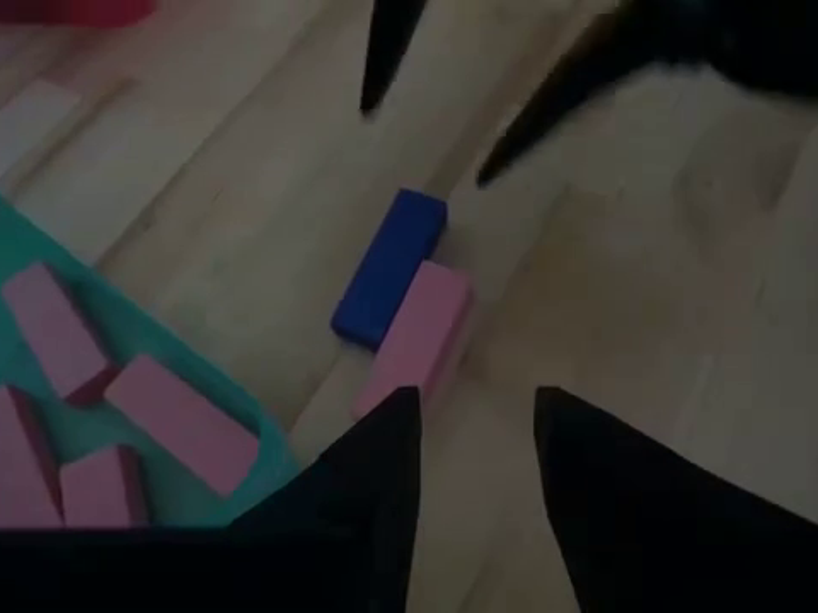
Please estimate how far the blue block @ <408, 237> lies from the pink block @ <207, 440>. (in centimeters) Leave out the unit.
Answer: 11.8
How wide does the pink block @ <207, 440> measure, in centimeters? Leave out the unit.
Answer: 2.3
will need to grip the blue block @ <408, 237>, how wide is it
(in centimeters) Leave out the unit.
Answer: 2.4
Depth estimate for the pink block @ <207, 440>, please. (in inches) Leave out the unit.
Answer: 8.5
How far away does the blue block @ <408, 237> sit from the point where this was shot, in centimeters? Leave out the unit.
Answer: 24.7
